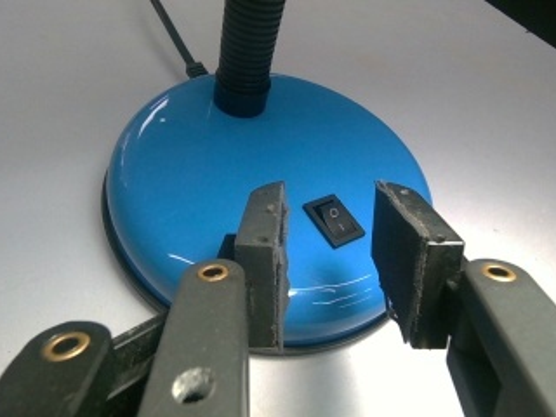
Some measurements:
The photo places the spot at pixel (176, 263) at a depth of 12.2 centimeters.
The photo places the spot at pixel (223, 171) at a depth of 14.6 centimeters.
The photo places the spot at pixel (353, 313) at a depth of 12.6 centimeters.
The photo places the spot at pixel (221, 146) at a depth of 15.4 centimeters.
The photo places the spot at pixel (251, 117) at a depth of 16.9 centimeters.
The photo places the spot at pixel (256, 332) at a depth of 7.9 centimeters.
